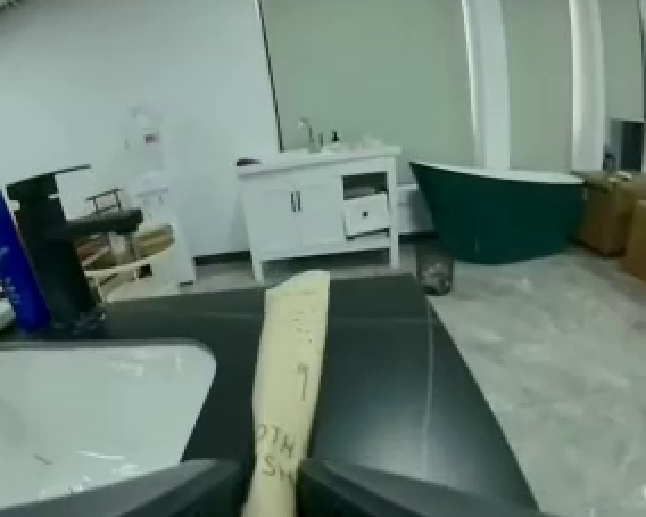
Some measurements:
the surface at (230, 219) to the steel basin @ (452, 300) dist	Not in this picture.
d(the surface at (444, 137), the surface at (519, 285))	132 centimetres.
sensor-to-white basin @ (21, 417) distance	21 centimetres.
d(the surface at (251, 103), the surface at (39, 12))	212 centimetres.
